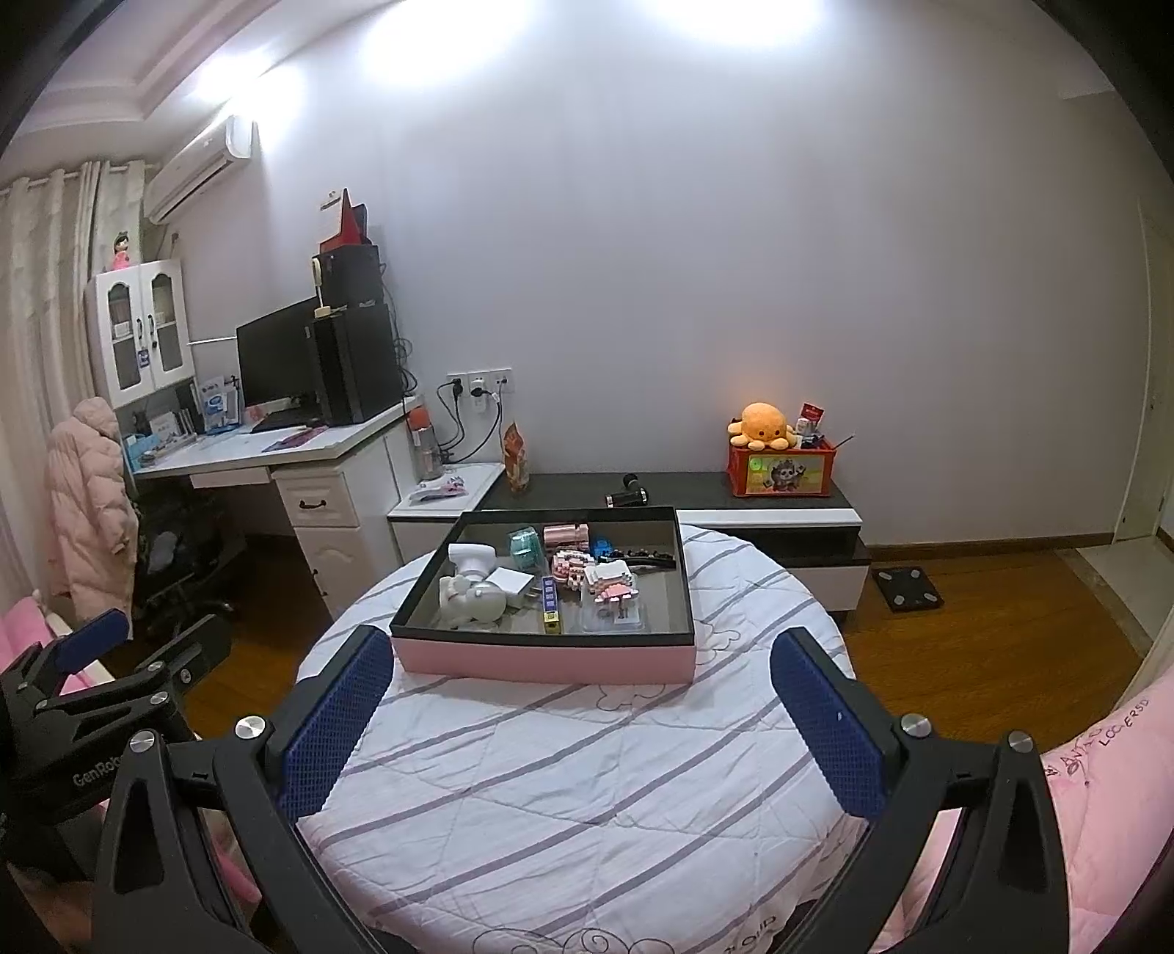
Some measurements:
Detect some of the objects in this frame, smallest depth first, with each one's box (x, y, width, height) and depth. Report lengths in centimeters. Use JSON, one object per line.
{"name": "pink storage box", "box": [391, 507, 305, 178], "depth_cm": 35.9}
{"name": "white game controller", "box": [439, 575, 68, 50], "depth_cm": 44.7}
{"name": "white desk", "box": [134, 397, 286, 222], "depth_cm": 117.7}
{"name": "orange octopus plush", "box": [728, 403, 72, 48], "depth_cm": 124.9}
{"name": "black computer tower", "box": [307, 304, 97, 122], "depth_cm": 127.1}
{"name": "red toy box", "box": [727, 440, 109, 58], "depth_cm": 127.2}
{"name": "black bathroom scale", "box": [872, 567, 72, 45], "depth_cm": 136.8}
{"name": "white desk", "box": [387, 462, 117, 101], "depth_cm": 137.8}
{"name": "black computer monitor", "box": [236, 297, 82, 110], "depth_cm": 141.5}

